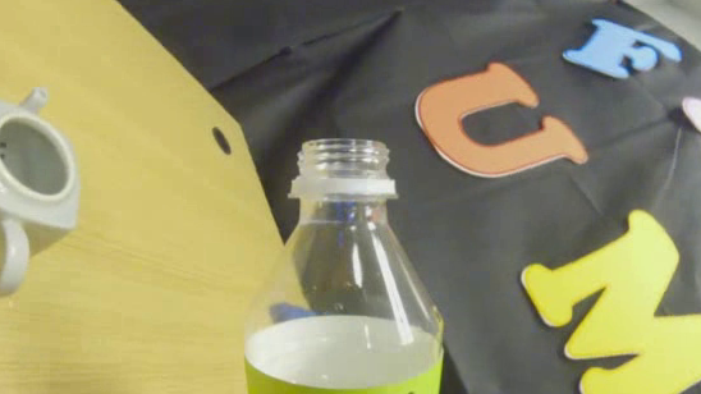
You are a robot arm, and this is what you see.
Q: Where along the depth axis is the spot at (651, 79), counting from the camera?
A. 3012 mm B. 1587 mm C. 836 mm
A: C. 836 mm
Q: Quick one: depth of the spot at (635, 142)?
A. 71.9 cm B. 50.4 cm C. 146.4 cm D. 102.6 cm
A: A. 71.9 cm
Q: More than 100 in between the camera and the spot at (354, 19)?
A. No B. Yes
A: A. No
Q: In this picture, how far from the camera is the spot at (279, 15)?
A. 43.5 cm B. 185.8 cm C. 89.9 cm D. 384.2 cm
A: C. 89.9 cm
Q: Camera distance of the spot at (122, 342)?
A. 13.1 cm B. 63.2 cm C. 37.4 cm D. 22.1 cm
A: D. 22.1 cm
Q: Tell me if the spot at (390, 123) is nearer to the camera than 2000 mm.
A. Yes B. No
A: A. Yes
